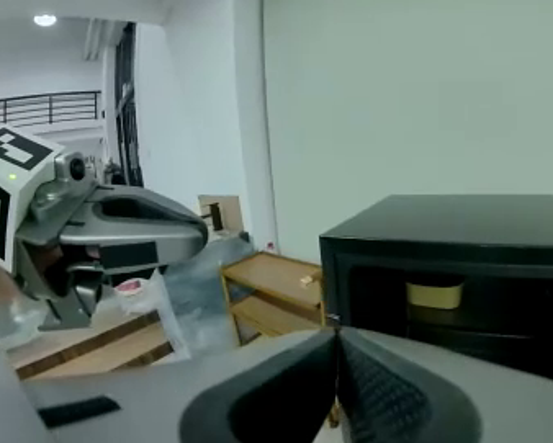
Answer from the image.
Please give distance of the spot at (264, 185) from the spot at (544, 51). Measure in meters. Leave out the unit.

1.46

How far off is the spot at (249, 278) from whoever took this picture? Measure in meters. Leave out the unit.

1.12

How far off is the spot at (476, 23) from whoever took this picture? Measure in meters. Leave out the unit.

0.54

